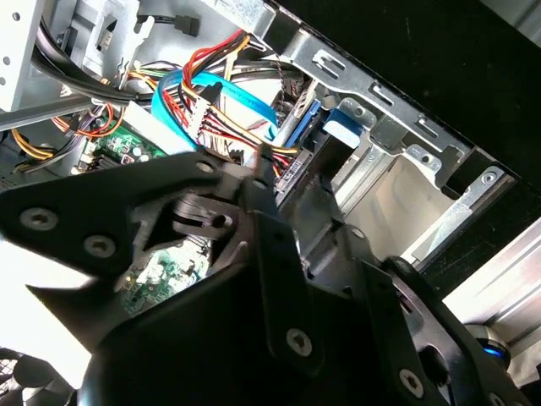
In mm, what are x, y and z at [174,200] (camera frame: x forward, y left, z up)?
(100, 28, 0)

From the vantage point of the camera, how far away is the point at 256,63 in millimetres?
222

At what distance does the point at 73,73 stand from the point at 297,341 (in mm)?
232

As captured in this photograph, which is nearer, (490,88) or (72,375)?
(72,375)

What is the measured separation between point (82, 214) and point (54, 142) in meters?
0.316

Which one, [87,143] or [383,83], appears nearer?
[383,83]

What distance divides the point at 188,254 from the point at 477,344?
301 mm

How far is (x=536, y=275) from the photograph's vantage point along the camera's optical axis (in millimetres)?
336

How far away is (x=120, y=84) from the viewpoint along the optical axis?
24.6cm

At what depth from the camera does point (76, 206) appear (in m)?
0.074

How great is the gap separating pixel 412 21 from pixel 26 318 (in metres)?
0.135

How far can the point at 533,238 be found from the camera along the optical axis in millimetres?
322

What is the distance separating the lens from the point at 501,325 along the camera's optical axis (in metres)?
0.363

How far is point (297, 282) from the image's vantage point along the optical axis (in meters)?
0.080

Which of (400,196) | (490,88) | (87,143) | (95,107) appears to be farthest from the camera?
(87,143)

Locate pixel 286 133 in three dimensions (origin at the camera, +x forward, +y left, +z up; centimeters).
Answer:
(16.1, -0.8, 3.3)

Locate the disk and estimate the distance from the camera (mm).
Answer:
(339, 127), 140 mm

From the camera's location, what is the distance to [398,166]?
10.68 inches
